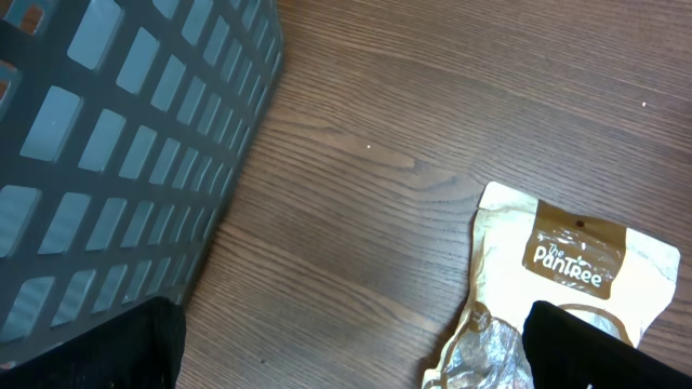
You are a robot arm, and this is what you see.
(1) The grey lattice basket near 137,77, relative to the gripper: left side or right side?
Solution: Left.
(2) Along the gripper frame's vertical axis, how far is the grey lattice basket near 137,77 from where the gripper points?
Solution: 0.051 m up.
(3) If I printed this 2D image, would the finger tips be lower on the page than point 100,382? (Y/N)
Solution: N.
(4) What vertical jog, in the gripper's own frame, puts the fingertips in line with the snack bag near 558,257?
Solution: 0.093 m down.
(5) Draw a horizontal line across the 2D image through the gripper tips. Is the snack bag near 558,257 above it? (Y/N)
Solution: Y.
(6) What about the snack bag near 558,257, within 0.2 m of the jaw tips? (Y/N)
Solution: N.
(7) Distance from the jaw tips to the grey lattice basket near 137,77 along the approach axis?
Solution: 0.088 m.
